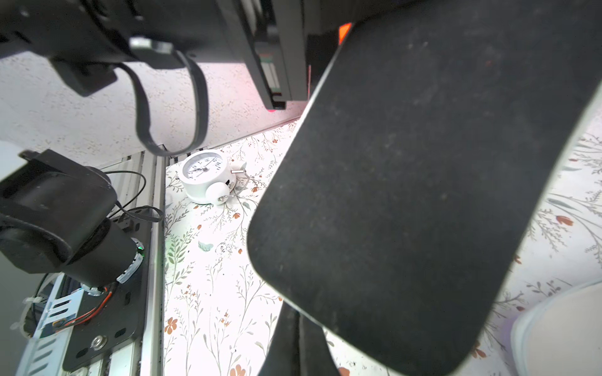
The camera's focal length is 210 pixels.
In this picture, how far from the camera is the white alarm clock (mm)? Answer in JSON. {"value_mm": 355}
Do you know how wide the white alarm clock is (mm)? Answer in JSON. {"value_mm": 105}
